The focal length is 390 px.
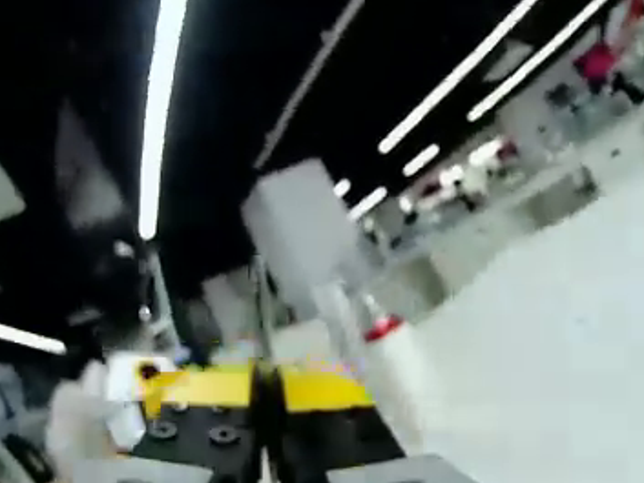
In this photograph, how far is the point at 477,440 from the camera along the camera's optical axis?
292 millimetres

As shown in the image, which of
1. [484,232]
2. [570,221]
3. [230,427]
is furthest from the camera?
[484,232]

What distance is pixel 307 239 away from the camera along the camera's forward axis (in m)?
4.286

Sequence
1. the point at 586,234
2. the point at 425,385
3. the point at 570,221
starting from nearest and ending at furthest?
the point at 425,385 < the point at 586,234 < the point at 570,221

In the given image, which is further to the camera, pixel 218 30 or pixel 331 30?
pixel 331 30

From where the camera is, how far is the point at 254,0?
234.1 cm

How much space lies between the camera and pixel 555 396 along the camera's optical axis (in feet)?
0.899

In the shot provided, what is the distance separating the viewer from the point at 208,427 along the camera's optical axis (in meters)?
0.077

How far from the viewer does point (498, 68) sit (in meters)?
4.229

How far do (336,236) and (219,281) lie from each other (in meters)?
2.209

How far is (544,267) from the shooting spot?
0.648 m

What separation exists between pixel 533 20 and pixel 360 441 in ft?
17.412

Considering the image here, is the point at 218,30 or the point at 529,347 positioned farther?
the point at 218,30

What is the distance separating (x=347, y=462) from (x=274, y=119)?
3990 mm

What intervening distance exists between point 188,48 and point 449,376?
2.803m

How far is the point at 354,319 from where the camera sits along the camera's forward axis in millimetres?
413

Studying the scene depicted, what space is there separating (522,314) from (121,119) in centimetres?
283.2

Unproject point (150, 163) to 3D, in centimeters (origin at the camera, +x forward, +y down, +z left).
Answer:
(278.6, -60.1, 133.9)

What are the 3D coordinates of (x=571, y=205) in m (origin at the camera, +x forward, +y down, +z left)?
(2.345, -0.199, -1.792)

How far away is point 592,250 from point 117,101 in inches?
109.03

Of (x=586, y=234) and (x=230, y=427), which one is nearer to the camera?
(x=230, y=427)

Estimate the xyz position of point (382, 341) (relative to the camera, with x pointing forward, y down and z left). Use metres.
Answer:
(0.363, 0.097, -0.059)

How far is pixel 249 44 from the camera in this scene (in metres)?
2.737
